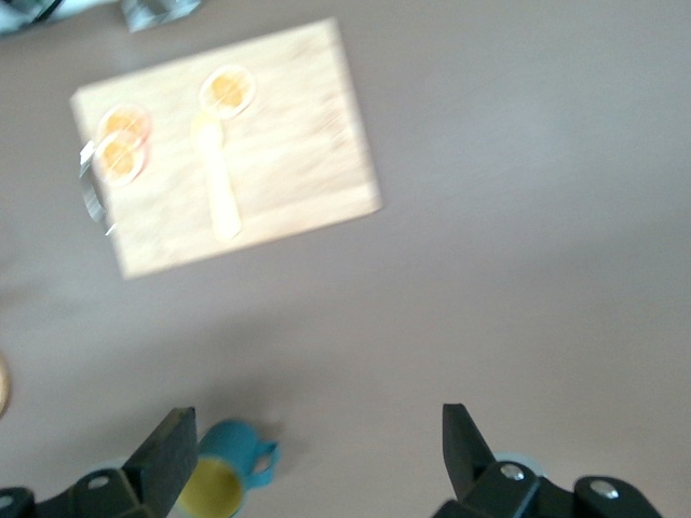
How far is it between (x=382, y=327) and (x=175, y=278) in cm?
27.4

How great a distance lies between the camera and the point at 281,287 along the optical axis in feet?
1.763

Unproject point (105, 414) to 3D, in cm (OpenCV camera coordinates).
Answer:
(-32.2, 20.5, 54.9)

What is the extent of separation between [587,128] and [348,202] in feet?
1.041

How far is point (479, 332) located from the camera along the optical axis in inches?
21.38

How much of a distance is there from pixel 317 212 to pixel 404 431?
310 millimetres

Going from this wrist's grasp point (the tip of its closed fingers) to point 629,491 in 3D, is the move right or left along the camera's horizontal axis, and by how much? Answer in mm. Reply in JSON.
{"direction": "right", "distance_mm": 75}

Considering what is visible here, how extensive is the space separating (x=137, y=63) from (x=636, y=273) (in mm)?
689

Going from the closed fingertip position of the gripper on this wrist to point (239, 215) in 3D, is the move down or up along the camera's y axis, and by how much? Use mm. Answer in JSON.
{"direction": "up", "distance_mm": 116}

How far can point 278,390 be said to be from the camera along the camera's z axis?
1.795ft

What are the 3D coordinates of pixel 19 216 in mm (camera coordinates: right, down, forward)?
(-420, -57, 530)

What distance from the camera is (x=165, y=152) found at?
0.512 meters

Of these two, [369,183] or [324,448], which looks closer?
[369,183]

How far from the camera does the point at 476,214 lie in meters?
0.532

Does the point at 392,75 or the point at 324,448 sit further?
the point at 324,448

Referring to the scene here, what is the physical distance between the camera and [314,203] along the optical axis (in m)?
0.515

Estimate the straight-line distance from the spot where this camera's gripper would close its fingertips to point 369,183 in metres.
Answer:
0.386

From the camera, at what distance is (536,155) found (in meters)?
0.526

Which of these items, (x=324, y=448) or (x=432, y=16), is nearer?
(x=432, y=16)

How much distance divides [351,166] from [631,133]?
0.357 meters

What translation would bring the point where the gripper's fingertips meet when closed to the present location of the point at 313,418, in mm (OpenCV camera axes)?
(-35, 148, 387)

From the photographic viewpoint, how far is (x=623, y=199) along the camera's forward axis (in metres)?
0.530

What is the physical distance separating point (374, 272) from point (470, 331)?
0.484 ft

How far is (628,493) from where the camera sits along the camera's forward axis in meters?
0.093

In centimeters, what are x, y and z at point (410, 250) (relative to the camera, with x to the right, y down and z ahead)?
(8.0, -1.3, 53.5)
